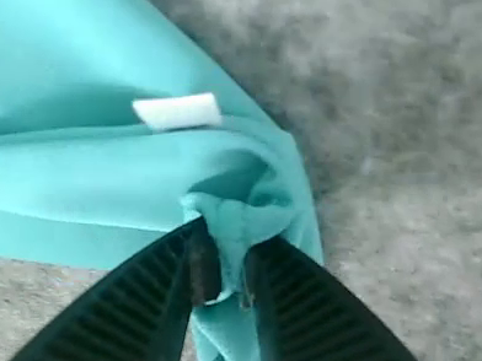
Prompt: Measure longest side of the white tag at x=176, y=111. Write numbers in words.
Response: two centimetres

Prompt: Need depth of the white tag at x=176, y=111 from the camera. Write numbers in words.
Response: twelve centimetres

